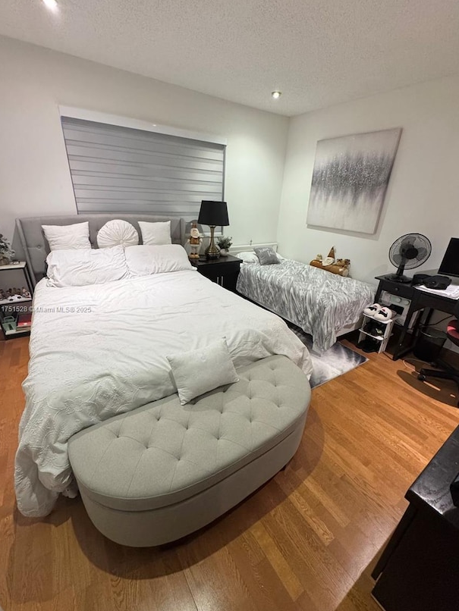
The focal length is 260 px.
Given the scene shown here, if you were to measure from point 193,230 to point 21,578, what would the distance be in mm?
3053

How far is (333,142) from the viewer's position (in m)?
3.26

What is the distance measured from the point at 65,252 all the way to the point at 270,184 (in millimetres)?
2975

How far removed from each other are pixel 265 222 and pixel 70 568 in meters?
4.12

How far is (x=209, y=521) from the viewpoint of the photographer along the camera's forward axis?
44.4 inches

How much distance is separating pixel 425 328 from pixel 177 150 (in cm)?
347

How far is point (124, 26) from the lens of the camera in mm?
1891

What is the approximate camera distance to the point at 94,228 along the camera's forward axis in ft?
9.16

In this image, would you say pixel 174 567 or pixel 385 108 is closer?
pixel 174 567

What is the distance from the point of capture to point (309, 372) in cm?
193

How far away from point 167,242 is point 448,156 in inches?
115

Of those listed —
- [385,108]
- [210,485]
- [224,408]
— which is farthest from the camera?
[385,108]

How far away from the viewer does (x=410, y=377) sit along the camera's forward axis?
90.8 inches

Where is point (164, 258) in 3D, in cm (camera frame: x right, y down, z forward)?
(-68, -48, 272)

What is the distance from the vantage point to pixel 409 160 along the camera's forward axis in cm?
267

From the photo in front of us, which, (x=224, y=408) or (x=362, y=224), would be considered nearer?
(x=224, y=408)

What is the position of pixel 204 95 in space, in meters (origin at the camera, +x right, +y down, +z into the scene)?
(-0.29, -2.45, 3.06)

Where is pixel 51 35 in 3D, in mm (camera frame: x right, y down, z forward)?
(-1377, -2097, 2069)

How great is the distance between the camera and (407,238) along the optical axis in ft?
8.24

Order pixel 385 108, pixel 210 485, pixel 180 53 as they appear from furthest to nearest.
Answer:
1. pixel 385 108
2. pixel 180 53
3. pixel 210 485

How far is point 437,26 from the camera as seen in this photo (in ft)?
5.47

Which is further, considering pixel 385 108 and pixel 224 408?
pixel 385 108

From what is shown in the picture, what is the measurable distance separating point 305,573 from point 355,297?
7.22 ft
